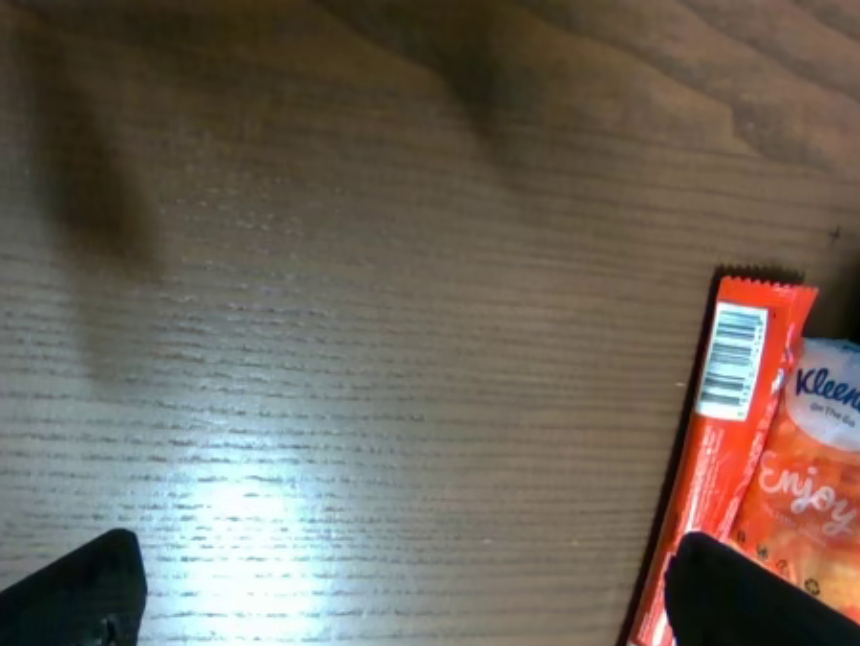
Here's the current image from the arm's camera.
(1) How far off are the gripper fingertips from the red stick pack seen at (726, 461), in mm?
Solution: Right now, the red stick pack seen at (726, 461) is 136 millimeters from the gripper tips.
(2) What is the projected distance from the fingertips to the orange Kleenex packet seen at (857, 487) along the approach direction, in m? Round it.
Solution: In the pointing direction, the distance still to close between the jaws and the orange Kleenex packet seen at (857, 487) is 0.07 meters.
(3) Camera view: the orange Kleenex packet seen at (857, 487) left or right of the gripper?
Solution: In the photo, the orange Kleenex packet seen at (857, 487) is found to the right of the gripper.
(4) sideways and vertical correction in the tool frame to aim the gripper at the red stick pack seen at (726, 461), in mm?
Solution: Aligning the claw with the red stick pack seen at (726, 461) in the gripper frame takes 99 millimeters to the right and 42 millimeters down.
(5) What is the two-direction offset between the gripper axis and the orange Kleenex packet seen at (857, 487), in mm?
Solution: The alignment correction needed for the orange Kleenex packet seen at (857, 487) in the gripper frame is 127 millimeters to the right and 38 millimeters down.
